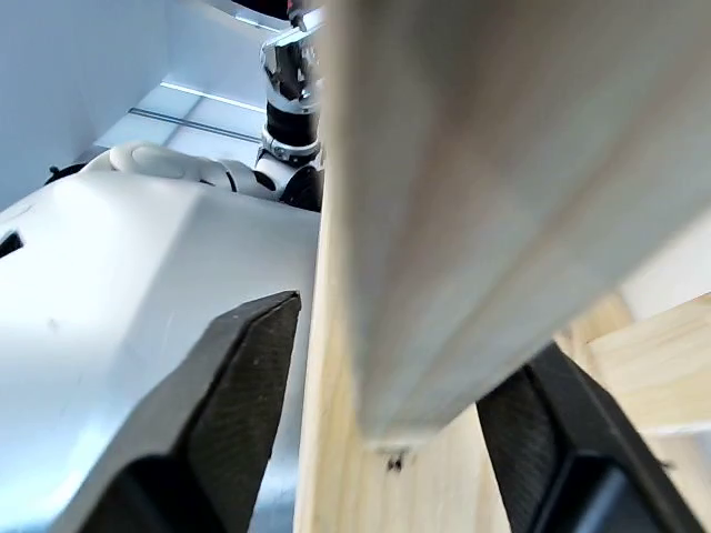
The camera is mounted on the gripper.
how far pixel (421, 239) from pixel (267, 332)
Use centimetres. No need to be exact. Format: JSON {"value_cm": 5}
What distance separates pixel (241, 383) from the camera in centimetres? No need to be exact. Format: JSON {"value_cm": 7}
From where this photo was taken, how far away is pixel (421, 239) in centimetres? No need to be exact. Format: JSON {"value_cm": 5}
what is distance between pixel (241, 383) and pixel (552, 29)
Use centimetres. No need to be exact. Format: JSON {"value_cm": 7}
